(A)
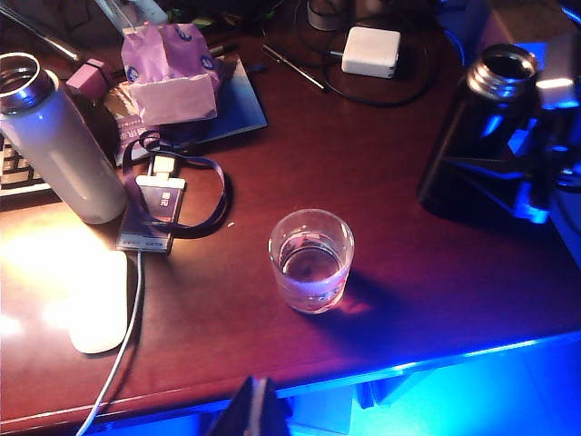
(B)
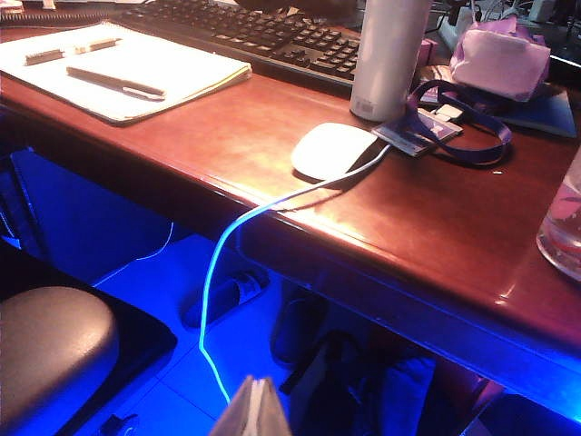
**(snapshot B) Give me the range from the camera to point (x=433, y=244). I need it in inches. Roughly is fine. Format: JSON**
{"answer_in": 12}

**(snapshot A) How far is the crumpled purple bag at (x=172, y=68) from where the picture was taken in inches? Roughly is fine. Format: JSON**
{"answer_in": 20}

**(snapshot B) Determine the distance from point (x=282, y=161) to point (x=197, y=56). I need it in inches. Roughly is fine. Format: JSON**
{"answer_in": 11}

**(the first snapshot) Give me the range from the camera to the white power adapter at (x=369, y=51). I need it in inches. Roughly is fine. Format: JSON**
{"answer_in": 24}

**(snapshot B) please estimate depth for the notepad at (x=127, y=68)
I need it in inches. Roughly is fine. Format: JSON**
{"answer_in": 20}

